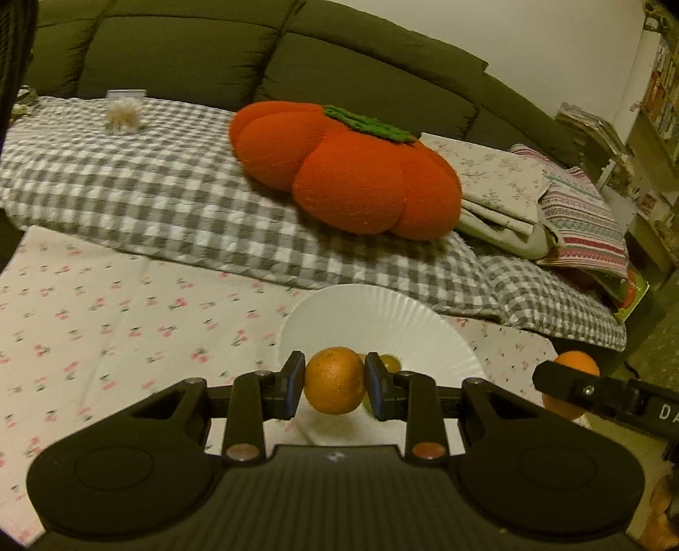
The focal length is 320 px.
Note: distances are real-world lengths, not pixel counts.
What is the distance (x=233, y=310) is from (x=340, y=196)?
16.2 centimetres

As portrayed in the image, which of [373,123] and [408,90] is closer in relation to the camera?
[373,123]

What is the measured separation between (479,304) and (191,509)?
0.441m

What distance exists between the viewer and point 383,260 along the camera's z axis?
0.398 meters

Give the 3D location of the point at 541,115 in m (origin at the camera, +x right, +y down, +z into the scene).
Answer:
(0.723, -0.595, 0.815)

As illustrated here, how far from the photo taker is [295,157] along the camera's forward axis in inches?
12.93

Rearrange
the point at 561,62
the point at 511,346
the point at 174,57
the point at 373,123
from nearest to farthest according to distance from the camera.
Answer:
the point at 511,346 < the point at 373,123 < the point at 174,57 < the point at 561,62

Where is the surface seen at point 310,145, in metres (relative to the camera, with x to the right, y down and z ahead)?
(-0.029, -0.159, 0.333)

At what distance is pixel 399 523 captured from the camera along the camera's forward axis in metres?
0.041

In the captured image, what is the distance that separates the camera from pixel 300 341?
26.7 centimetres

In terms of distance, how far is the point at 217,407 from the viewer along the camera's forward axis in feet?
0.309

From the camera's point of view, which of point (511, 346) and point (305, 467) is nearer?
point (305, 467)

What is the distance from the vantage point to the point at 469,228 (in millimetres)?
582

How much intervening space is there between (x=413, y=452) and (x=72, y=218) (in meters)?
0.407

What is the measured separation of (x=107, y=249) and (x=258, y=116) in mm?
253

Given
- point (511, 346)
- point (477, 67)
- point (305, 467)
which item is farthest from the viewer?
point (477, 67)

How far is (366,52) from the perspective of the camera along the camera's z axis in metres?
0.671

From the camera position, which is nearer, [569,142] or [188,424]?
[188,424]

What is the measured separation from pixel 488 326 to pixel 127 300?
448 mm

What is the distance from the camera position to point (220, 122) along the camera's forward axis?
0.580 meters

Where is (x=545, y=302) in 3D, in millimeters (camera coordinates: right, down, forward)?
(389, 31, 491)

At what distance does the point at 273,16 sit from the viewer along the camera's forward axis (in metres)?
0.610

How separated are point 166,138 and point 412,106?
2.021 ft
